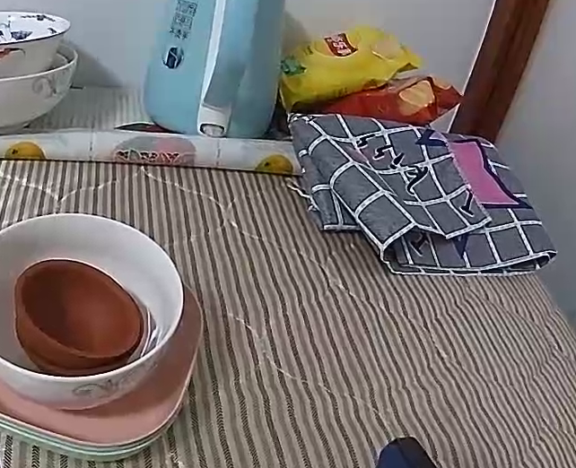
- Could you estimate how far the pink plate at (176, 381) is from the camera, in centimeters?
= 28.8
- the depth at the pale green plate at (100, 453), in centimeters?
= 25.1
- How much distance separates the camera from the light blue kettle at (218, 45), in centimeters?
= 50.5
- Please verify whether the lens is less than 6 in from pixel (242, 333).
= No
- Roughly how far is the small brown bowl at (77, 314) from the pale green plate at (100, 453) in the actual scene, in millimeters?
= 81
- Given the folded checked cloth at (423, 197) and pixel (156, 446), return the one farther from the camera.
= folded checked cloth at (423, 197)
